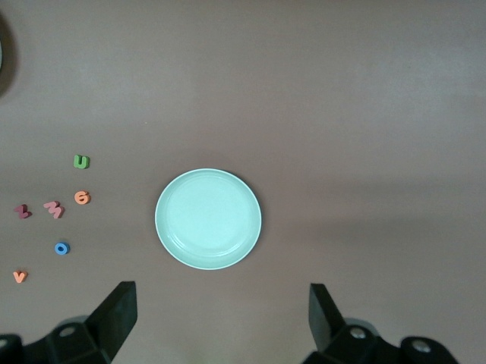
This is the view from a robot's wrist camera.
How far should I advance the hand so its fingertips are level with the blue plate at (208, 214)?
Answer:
40.2 centimetres
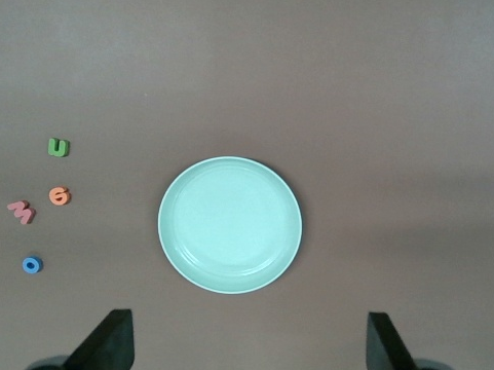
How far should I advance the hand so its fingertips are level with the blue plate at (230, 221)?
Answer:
40.3 centimetres
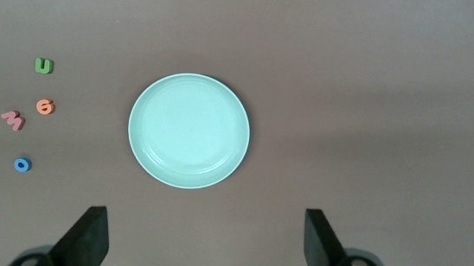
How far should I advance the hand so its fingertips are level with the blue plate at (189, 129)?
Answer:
40.3 centimetres
